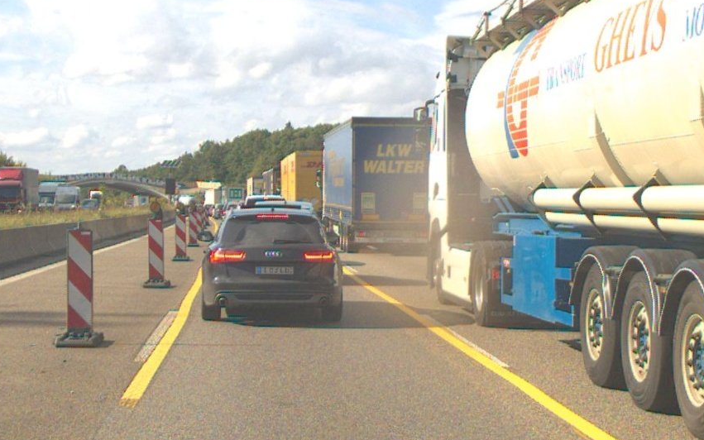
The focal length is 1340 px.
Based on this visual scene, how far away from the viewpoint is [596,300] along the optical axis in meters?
11.9

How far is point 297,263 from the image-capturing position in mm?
16610

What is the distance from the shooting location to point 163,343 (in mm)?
14497

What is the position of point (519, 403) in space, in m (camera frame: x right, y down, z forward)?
(1.30, 1.36, 10.53)

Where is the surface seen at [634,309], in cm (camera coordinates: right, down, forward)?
(223, 68, 1073)

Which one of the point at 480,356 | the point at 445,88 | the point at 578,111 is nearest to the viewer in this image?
the point at 578,111

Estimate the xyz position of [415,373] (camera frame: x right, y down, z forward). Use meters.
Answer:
(0.57, 1.33, 12.23)

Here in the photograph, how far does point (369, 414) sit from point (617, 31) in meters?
3.69

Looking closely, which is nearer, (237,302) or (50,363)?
(50,363)

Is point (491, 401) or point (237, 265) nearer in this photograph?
point (491, 401)

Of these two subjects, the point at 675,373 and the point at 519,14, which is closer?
the point at 675,373

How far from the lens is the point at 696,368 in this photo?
9141 millimetres

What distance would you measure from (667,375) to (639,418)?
37 cm

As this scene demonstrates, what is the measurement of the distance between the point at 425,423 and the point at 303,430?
917 millimetres

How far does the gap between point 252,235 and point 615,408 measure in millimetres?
7325

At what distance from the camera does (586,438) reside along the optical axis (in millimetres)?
8890

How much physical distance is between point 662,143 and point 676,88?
84 centimetres

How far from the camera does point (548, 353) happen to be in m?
14.1

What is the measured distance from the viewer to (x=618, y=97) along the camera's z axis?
1095 cm

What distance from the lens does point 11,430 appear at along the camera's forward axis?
886 cm

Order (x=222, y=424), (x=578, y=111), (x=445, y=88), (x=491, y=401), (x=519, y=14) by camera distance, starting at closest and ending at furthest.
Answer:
(x=222, y=424) → (x=491, y=401) → (x=578, y=111) → (x=519, y=14) → (x=445, y=88)

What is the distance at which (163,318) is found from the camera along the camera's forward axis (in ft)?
58.5

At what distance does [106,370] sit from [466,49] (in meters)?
9.79
